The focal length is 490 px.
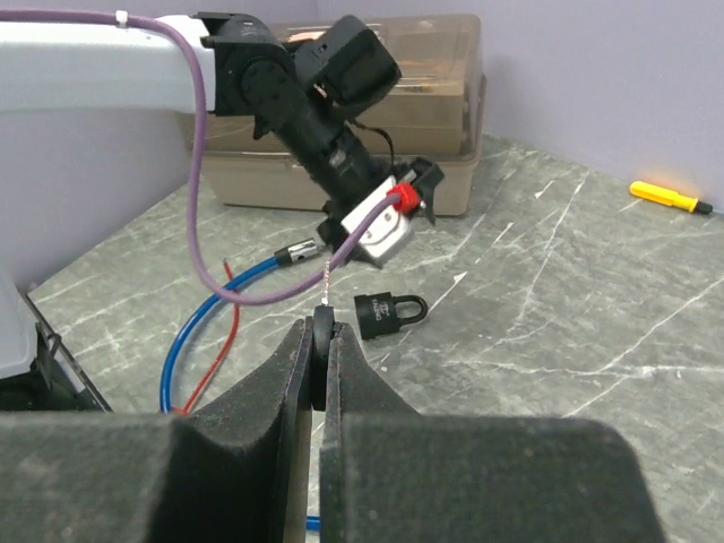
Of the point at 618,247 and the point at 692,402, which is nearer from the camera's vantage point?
the point at 692,402

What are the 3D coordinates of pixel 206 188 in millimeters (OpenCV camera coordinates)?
(-271, -145, 842)

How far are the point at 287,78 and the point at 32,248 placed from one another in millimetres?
601

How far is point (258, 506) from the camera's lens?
0.06 metres

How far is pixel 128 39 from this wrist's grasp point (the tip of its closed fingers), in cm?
28.2

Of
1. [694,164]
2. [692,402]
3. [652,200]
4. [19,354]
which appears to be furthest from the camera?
[652,200]

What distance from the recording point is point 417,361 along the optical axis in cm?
58.0

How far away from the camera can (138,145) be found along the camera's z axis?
2.602 feet

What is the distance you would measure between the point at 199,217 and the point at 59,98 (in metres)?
0.48

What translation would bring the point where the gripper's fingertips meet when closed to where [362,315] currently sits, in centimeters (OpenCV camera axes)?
(1.2, 3.4, 44.3)

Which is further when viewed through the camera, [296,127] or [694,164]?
[694,164]

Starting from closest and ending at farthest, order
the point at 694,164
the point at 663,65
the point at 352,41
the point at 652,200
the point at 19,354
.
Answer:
1. the point at 352,41
2. the point at 19,354
3. the point at 663,65
4. the point at 694,164
5. the point at 652,200

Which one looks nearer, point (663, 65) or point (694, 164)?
point (663, 65)

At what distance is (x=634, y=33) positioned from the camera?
0.59 meters

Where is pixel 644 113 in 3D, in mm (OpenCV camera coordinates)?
(367, -205, 648)

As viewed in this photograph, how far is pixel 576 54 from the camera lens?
659mm

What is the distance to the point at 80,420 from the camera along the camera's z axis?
0.107 ft

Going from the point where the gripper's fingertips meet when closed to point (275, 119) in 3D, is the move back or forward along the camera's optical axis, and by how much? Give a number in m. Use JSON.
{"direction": "forward", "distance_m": 0.240}

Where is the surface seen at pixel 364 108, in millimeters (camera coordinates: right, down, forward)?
(2, -144, 431)

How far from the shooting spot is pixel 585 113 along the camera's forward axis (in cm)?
70.5

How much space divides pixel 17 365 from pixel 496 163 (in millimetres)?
687

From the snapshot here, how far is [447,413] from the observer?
53.6 centimetres

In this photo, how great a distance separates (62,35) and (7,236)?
1.759ft

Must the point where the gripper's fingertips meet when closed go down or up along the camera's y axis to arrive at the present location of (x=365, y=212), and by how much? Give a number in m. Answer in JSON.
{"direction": "up", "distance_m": 0.068}

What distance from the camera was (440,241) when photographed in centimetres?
69.4

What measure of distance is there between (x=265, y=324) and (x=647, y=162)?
566 mm

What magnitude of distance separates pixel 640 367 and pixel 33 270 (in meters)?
0.86
